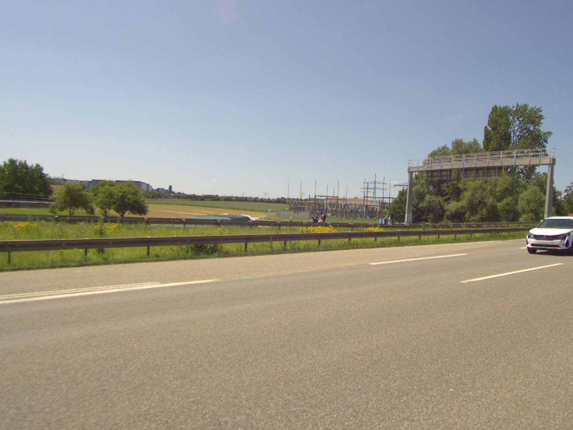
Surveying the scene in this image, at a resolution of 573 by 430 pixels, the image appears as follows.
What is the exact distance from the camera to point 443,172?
171 ft

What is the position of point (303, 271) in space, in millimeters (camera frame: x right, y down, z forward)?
(480, 1495, 11657)

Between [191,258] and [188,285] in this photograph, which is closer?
[188,285]

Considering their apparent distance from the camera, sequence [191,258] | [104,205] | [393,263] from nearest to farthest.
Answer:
1. [393,263]
2. [191,258]
3. [104,205]

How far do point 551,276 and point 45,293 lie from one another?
11622mm

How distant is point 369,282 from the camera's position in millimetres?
9673

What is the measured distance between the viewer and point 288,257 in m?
15.5

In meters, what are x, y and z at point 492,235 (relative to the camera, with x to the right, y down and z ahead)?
(14.62, 1.42, 29.12)

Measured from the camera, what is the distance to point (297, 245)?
1905 centimetres

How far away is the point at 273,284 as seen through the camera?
9.47 m

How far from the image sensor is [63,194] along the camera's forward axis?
221ft

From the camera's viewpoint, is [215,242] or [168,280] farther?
[215,242]

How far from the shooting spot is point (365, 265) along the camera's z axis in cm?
1299

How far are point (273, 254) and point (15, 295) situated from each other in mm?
9706

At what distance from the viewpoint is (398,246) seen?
68.9ft

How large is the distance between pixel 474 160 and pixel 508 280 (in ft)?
142

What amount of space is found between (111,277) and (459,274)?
894cm

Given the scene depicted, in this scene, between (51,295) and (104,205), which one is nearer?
(51,295)

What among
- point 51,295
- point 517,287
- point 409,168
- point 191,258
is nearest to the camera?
point 51,295

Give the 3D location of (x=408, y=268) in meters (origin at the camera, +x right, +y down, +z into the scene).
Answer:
(3.65, 1.52, 12.40)

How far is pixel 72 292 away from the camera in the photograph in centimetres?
855

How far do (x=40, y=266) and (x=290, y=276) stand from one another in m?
7.19

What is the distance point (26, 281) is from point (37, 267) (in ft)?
8.19
